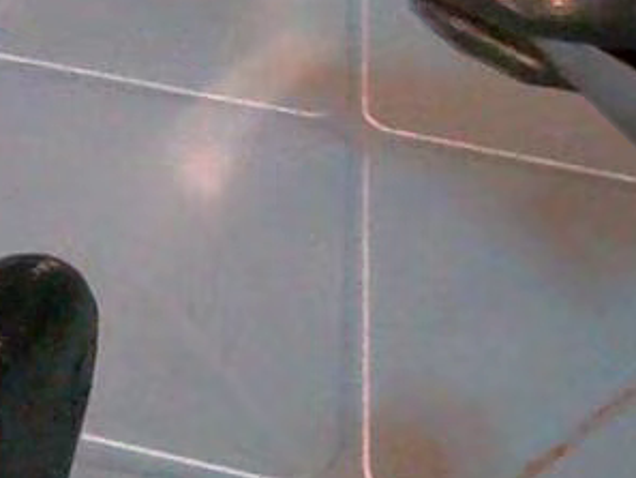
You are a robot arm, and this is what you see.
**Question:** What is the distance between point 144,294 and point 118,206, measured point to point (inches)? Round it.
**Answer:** I'd say 1 inch.

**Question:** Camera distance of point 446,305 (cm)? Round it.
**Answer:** 18 centimeters from the camera.

